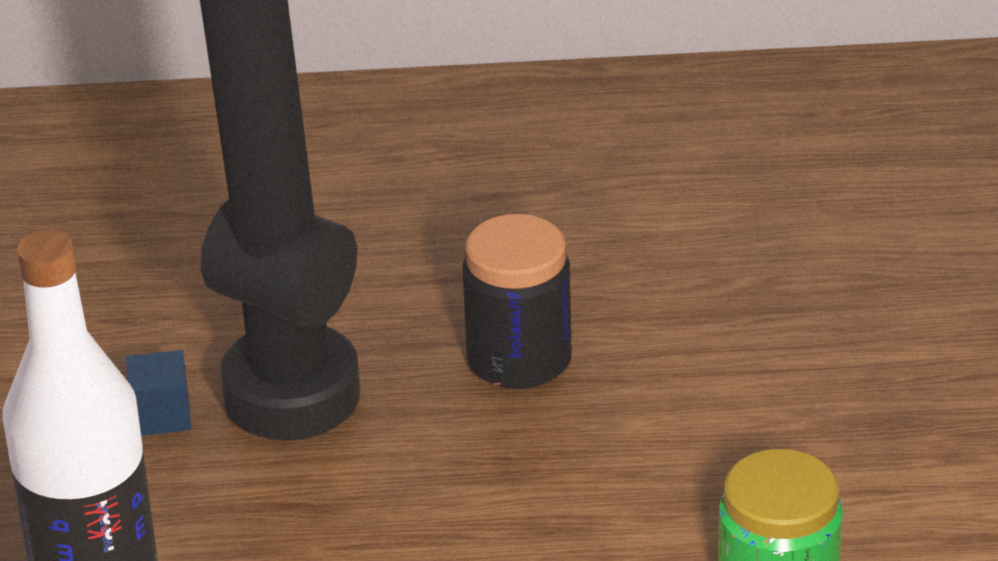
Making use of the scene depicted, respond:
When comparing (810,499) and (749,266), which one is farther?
(749,266)

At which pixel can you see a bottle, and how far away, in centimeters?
(72, 426), 170.5 centimeters

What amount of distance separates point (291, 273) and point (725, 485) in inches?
12.28

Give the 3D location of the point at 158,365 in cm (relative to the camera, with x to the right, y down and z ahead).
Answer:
(-22.3, 5.6, 200.0)

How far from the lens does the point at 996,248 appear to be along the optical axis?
213.5cm

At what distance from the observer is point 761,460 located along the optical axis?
181.7 cm

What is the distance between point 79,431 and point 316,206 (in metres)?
0.521

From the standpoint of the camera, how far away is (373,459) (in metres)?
1.978

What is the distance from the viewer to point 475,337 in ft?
6.605

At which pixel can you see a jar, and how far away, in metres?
[517,301], 1.977 metres

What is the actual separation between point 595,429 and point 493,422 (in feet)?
0.220

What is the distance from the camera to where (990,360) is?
6.686 ft

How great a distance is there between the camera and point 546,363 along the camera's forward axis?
2.015 m

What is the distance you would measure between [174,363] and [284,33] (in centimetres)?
28.1

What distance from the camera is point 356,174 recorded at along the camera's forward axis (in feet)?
7.315

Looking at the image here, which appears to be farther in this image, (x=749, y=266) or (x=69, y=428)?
(x=749, y=266)

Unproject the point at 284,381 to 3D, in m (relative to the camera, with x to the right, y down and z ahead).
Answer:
(-0.140, 0.066, 1.984)

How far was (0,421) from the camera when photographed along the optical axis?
2020mm

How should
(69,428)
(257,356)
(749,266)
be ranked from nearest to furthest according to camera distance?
(69,428) → (257,356) → (749,266)
